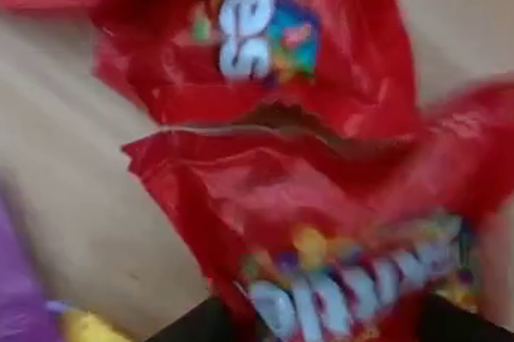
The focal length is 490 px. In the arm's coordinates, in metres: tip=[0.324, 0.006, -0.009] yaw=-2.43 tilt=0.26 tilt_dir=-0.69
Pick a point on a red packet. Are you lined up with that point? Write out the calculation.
Red packet: pixel (347, 280)
Going straight down, the gripper lands at: (325, 310)
Offset right in the picture ≈ 0.003 m
Offset up in the picture ≈ 0.012 m
Picture right, in the arm's axes = (cos(yaw), sin(yaw)) = (cos(-2.43), sin(-2.43)) = (-0.757, -0.653)
Picture up, in the arm's axes = (-sin(yaw), cos(yaw)) = (0.653, -0.757)
Move = offset right × picture right + offset up × picture up = 0.003 × (-0.757, -0.653) + 0.012 × (0.653, -0.757) = (0.006, -0.011) m
Target = tip + move = (0.324, 0.006) + (0.006, -0.011) = (0.330, -0.005) m
Distance to move = √(0.006² + (-0.011)²) = 0.013 m
Lined up (within 0.02 m)? 0.013 < 0.02, so yes
